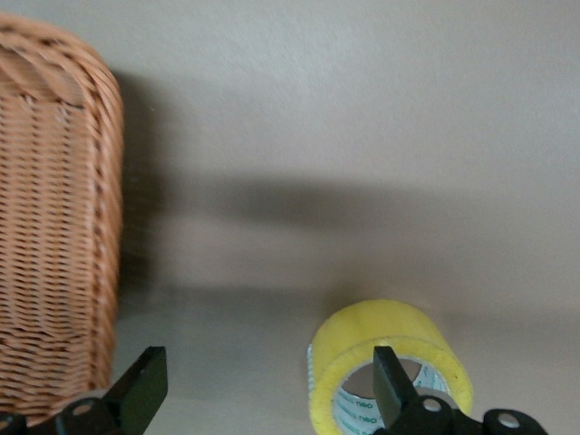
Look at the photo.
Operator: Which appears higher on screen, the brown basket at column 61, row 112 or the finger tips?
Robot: The brown basket at column 61, row 112 is higher in the picture.
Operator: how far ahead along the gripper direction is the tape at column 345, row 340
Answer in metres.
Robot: 0.056 metres along the approach axis.
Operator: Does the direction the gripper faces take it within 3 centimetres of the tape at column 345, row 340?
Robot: no
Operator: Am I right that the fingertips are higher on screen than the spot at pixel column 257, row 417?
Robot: Yes.
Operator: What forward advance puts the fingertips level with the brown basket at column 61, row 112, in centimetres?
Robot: About 6.9 centimetres.
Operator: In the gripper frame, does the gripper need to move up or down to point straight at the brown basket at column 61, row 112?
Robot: Move the gripper up.
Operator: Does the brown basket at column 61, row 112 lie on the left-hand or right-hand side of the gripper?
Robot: The answer is left.
